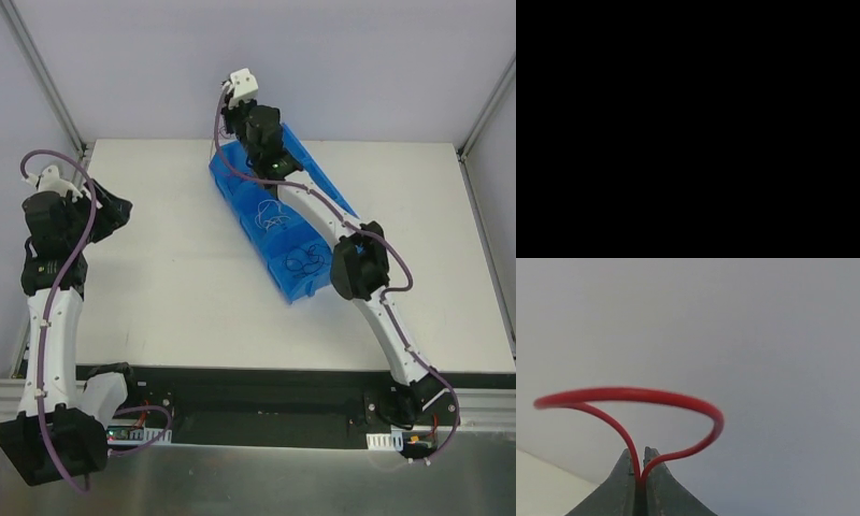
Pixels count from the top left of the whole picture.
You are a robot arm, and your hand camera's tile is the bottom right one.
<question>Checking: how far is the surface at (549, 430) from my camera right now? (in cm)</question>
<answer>About 42.6 centimeters.</answer>
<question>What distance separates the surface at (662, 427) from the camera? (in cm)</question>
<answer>About 35.8 centimeters.</answer>
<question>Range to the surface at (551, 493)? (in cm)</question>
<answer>About 42.9 centimeters.</answer>
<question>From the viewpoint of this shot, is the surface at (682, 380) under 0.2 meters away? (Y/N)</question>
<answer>N.</answer>
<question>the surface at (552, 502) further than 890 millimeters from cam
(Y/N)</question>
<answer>N.</answer>
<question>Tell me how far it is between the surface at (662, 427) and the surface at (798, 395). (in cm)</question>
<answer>About 13.4 centimeters.</answer>
